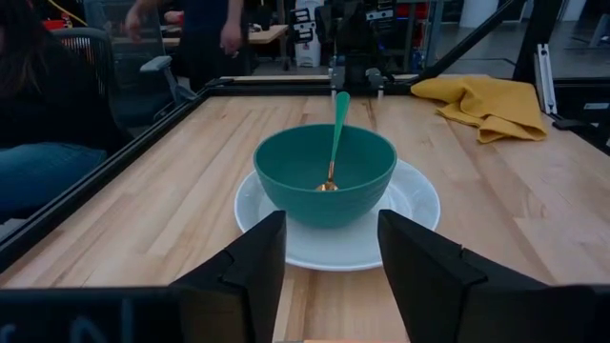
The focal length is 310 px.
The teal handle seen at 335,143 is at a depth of 372 mm.
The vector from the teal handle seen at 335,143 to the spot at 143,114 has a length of 1687 mm.
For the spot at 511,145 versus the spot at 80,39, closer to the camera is the spot at 511,145.
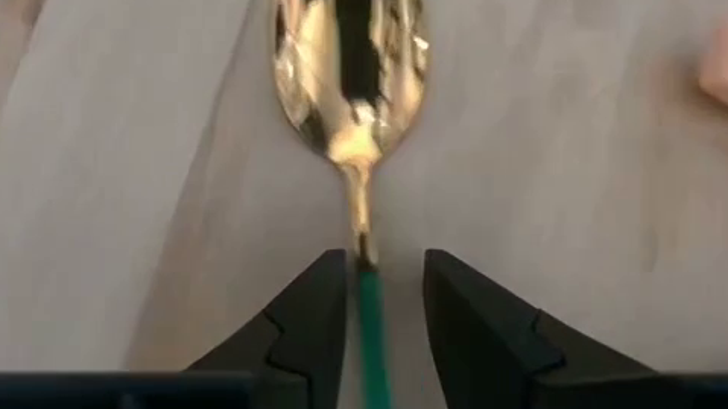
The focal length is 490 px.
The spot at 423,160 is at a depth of 111 mm.
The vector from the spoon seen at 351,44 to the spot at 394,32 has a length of 10 mm.
